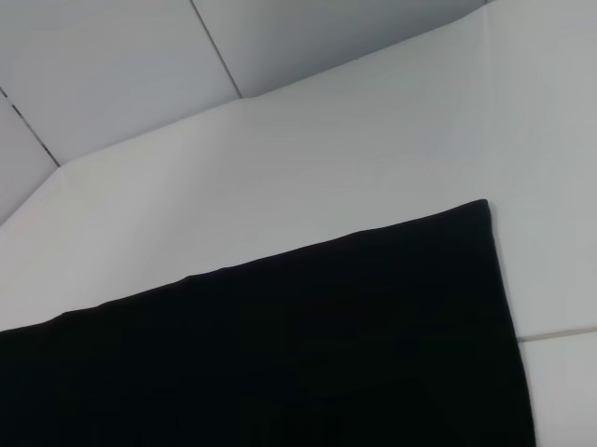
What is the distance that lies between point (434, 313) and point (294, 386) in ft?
0.323

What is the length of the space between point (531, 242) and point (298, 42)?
1.841ft

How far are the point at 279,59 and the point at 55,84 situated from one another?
38.7cm

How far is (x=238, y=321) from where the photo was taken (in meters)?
0.434

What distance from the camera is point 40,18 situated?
34.52 inches

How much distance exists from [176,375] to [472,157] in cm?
29.7

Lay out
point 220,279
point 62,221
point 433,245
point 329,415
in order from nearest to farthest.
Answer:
1. point 329,415
2. point 433,245
3. point 220,279
4. point 62,221

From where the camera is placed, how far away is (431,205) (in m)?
0.452

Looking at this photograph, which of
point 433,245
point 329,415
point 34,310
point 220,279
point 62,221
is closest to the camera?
point 329,415

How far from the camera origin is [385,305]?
37.7 centimetres

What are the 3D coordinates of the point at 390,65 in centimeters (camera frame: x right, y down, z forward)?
(11.3, -20.9, 74.2)

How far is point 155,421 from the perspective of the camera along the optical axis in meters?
0.386

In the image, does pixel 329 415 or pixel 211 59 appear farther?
pixel 211 59

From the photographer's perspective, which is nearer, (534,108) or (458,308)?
(458,308)

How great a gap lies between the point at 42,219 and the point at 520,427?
0.792m

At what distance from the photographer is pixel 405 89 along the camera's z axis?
660 mm

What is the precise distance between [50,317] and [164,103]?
0.457 m

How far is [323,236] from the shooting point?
0.486 meters

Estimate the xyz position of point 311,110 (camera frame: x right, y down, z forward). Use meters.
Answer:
(0.009, -0.151, 0.745)

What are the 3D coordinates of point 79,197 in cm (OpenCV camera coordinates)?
(-34.4, -4.1, 87.4)

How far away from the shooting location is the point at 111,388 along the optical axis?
0.438 meters

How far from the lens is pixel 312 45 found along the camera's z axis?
83.0 cm
